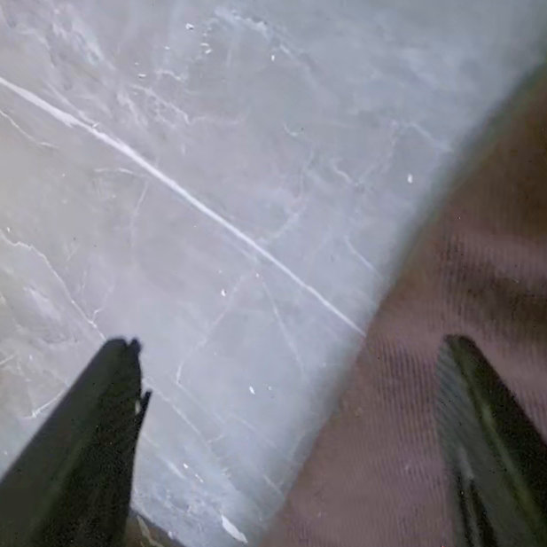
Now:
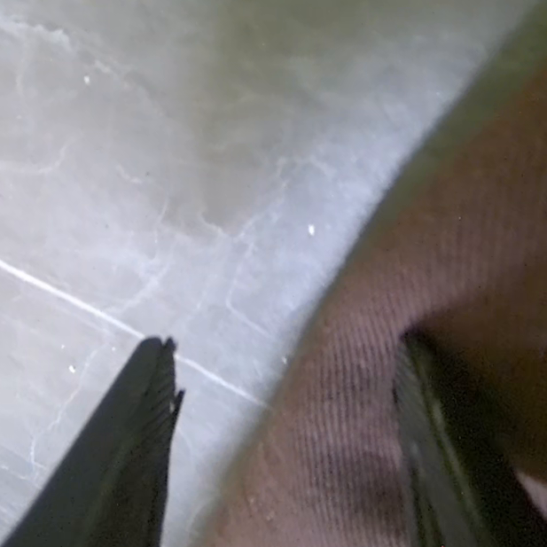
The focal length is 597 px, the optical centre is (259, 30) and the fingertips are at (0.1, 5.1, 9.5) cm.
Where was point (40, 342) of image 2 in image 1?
[204, 267]
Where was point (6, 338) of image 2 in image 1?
[179, 262]
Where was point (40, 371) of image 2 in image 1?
[199, 293]
